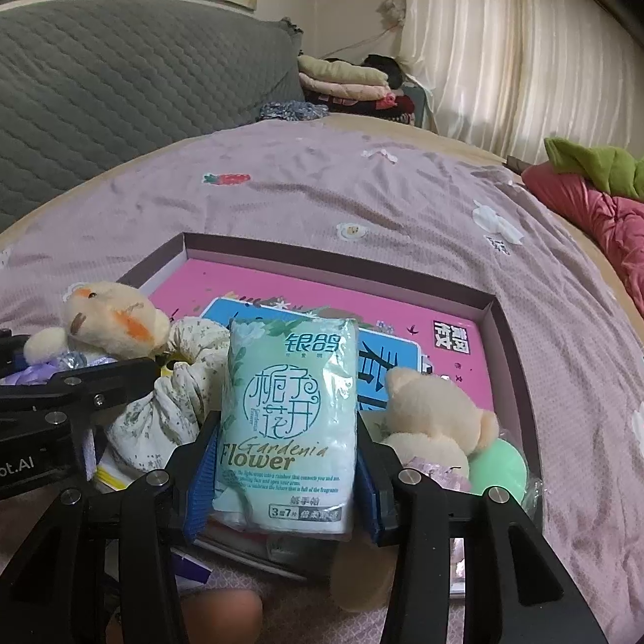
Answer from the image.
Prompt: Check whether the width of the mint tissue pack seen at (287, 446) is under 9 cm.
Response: Yes

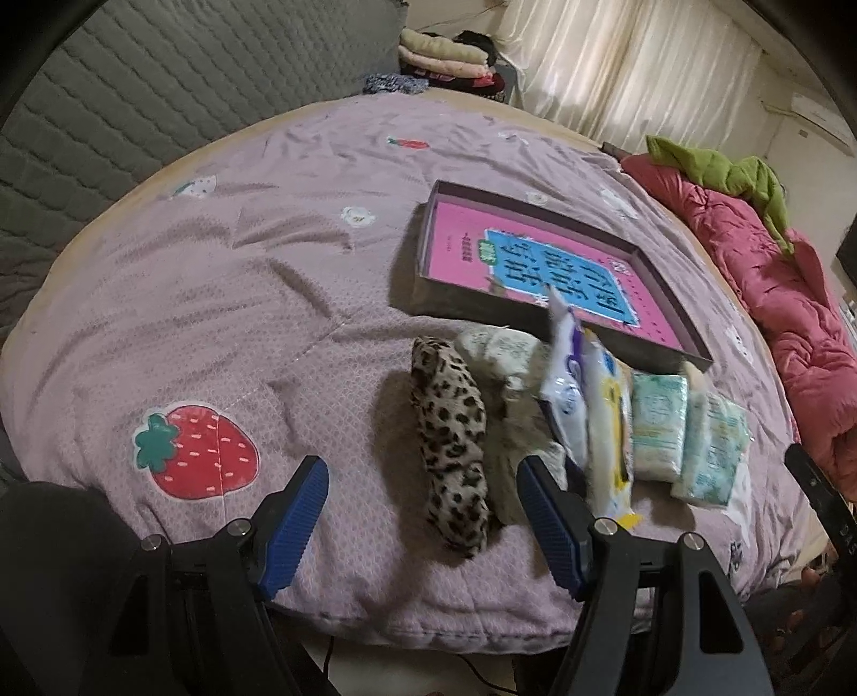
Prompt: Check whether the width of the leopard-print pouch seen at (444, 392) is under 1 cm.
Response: No

